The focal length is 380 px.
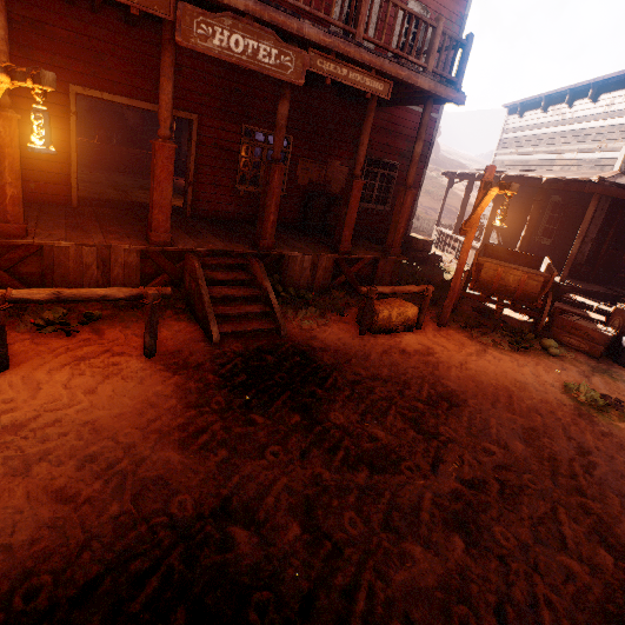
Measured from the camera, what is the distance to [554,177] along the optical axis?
10.2 meters

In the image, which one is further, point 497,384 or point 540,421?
point 497,384

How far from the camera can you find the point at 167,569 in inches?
105

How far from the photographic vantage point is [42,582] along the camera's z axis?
2.47 meters

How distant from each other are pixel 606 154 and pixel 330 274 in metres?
10.1

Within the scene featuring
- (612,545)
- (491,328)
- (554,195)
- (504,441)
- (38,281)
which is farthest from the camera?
(554,195)

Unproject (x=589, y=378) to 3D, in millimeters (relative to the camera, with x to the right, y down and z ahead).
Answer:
(5210, 1228, 7027)

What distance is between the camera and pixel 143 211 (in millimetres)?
8895

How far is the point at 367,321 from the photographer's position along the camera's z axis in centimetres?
687

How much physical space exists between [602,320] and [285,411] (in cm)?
817

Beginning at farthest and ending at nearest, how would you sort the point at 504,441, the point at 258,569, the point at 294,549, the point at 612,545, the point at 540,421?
the point at 540,421, the point at 504,441, the point at 612,545, the point at 294,549, the point at 258,569

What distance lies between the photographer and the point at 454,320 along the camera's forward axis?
8.62m

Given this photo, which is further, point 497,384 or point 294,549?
point 497,384

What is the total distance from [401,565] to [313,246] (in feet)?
22.0

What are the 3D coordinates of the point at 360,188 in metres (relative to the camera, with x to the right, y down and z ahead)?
(1.07, -2.75, 8.19)

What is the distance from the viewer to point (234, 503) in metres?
3.24

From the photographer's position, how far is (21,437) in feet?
11.4

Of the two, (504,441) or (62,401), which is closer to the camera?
(62,401)

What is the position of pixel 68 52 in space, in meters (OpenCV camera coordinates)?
(-4.53, -4.85, 6.90)

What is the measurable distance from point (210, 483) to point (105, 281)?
4212mm

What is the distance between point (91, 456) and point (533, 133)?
18.3m

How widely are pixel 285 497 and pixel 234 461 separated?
597 millimetres

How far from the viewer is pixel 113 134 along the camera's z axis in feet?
57.4
